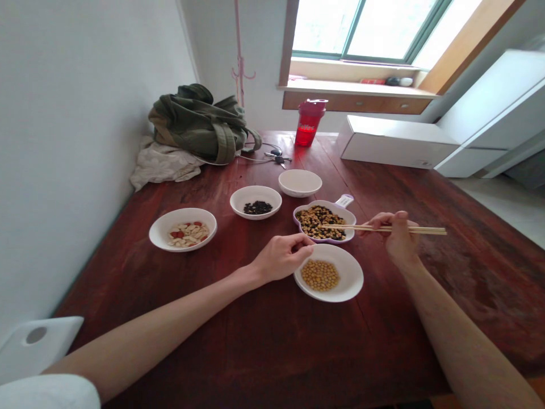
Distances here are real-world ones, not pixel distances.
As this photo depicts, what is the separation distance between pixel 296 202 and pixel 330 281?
25.1 centimetres

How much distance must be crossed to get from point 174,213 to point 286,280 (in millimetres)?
288

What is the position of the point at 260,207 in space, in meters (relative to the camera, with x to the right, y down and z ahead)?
(-0.030, 0.009, 0.459)

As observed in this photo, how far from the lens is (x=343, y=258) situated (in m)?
0.340

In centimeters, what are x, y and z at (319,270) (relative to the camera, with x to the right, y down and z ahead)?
(9.2, 16.8, 35.1)

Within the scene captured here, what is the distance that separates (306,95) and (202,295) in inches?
78.79

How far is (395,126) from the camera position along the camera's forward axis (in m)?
0.643

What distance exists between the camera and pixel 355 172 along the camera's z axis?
24.59 inches

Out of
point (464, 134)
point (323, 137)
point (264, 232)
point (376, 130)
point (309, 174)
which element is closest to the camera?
point (264, 232)

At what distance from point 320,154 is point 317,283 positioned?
0.592 meters

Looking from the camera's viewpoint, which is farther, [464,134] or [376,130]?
[464,134]

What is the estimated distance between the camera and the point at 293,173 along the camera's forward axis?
493 mm

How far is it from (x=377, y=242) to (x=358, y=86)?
2.114 m

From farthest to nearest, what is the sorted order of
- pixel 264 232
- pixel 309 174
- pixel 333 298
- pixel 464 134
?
1. pixel 464 134
2. pixel 309 174
3. pixel 264 232
4. pixel 333 298

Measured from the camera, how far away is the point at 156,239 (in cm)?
33.8

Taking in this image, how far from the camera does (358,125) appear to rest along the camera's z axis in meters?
0.618

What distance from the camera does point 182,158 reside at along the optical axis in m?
0.511

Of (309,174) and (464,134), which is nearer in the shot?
(309,174)

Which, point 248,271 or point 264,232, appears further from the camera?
point 264,232

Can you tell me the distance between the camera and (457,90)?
61.54 inches

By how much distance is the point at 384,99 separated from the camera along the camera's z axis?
1.649 metres

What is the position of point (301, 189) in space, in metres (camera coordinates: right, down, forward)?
(0.073, -0.053, 0.458)

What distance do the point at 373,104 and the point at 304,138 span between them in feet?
5.317
